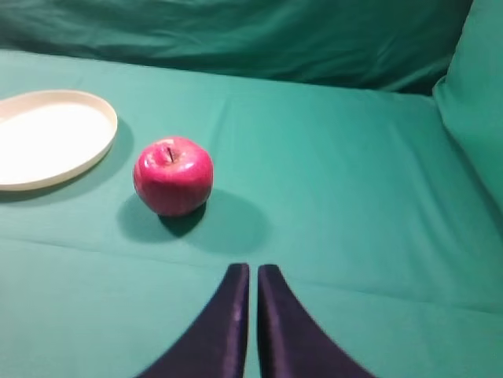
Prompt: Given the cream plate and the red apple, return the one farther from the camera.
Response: the cream plate

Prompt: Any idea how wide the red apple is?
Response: 3.0 inches

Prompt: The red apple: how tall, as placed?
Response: 2.8 inches

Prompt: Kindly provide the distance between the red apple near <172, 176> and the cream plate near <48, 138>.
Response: 9.1 inches

